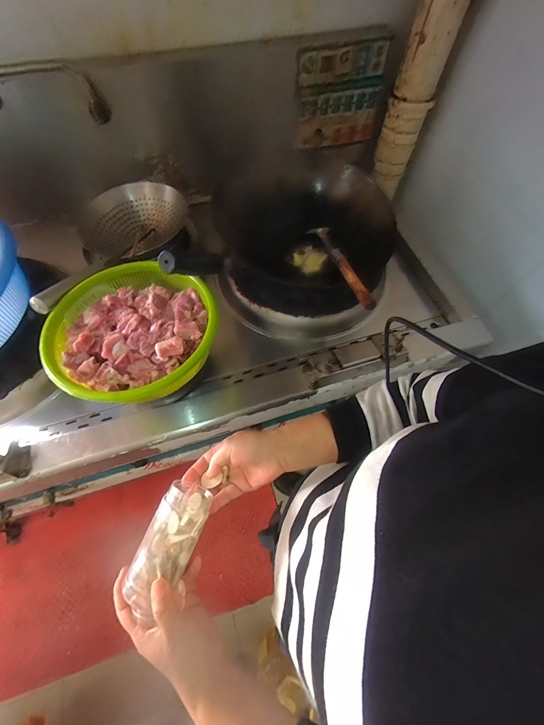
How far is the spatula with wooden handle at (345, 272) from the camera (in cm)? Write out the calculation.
Endpoints: (315, 228), (374, 307)
Real size ≈ 21.9 cm
Size in pixels = √((374 - 315)² + (307 - 228)²) = 99 px
Focal length ≈ 290 px
Depth = focal length · real size / size in pixels = 290 · 21.9 / 99 = 64.2 cm
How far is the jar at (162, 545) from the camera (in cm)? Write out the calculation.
Endpoints: (201, 486), (138, 622)
Real size ≈ 16.4 cm
Size in pixels = √((201 - 138)² + (622 - 486)²) = 150 px
Depth = focal length · real size / size in pixels = 290 · 16.4 / 150 = 31.7 cm
